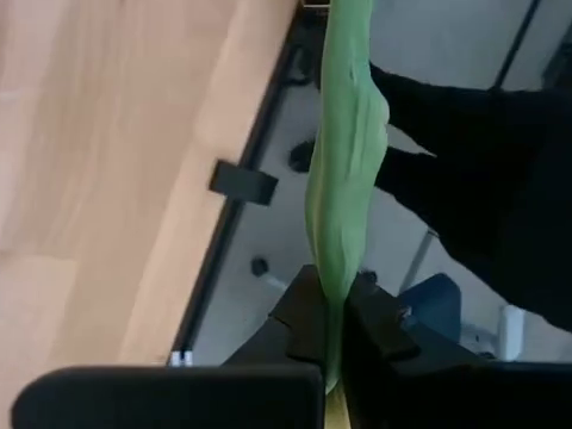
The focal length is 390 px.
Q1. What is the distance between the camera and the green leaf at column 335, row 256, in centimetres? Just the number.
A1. 8.7

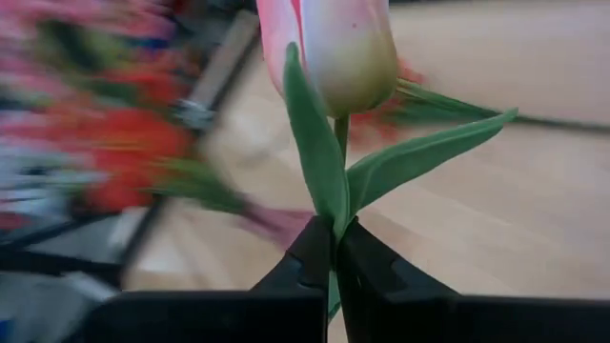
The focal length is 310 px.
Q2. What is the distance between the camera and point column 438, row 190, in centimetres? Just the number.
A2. 31.5

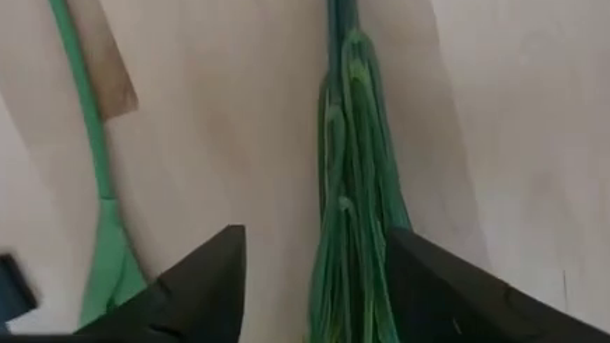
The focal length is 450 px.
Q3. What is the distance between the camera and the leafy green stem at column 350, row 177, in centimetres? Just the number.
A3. 13.5

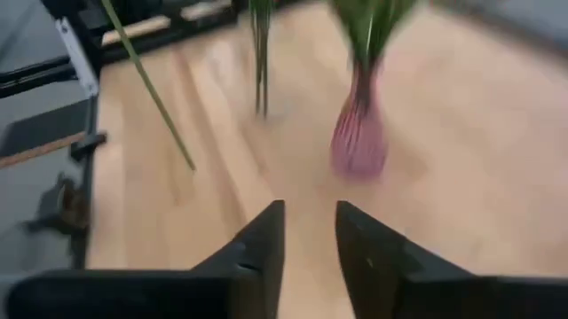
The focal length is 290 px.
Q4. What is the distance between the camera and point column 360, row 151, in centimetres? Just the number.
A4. 32.9

